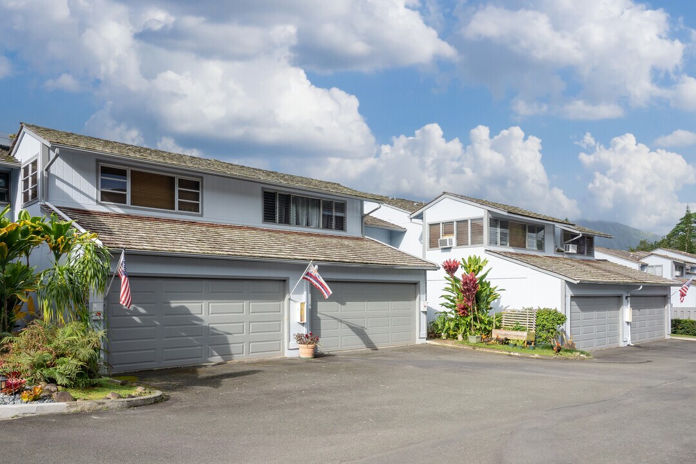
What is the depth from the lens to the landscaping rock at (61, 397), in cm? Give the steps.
Edges: (51, 398), (73, 397)
Actual span across the view ≈ 37.2 cm
Span in the image = √((73 − 51)² + (398 − 397)²) = 22 px
Focal length ≈ 600 px
Depth = focal length × actual span / span in the image = 600 × 37.2 / 22 = 1014.5 cm
